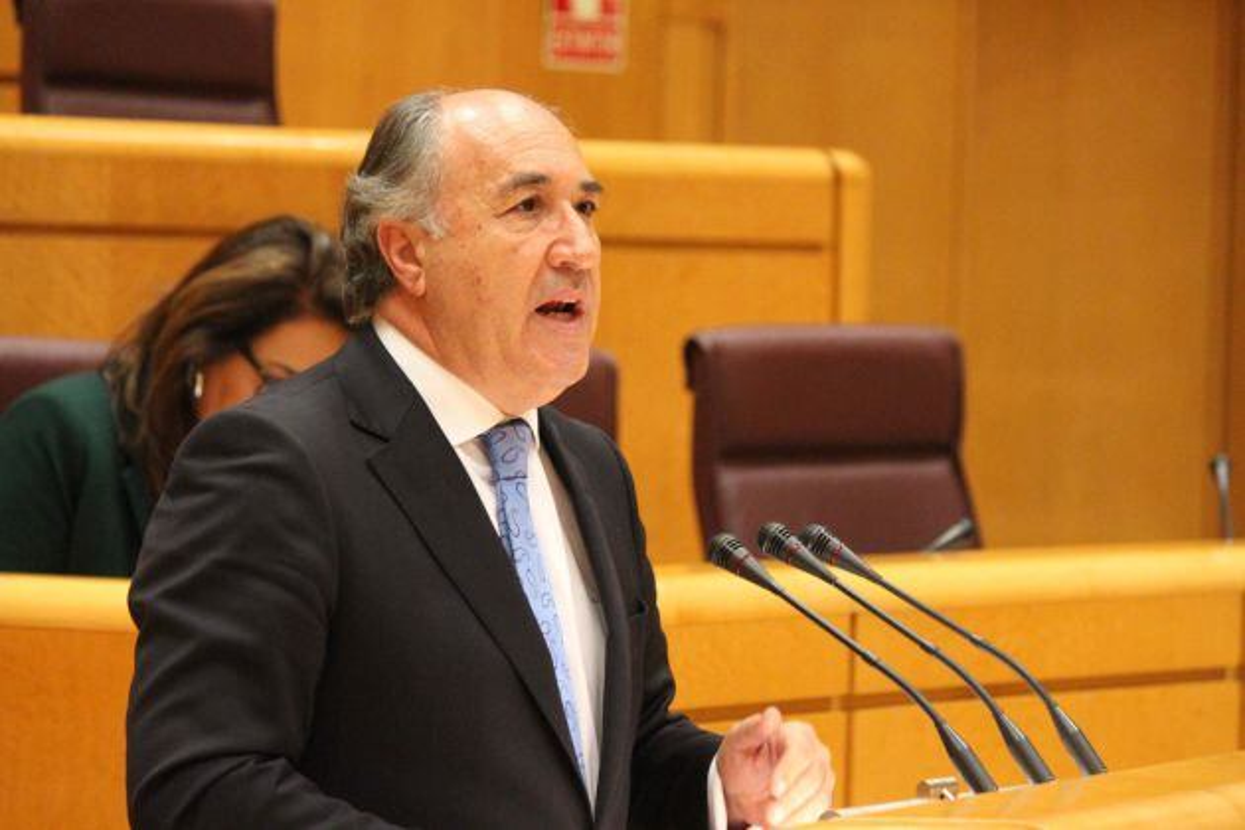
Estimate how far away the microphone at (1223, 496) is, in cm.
961.7
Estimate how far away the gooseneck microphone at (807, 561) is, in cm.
840.0
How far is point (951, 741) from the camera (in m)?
8.38
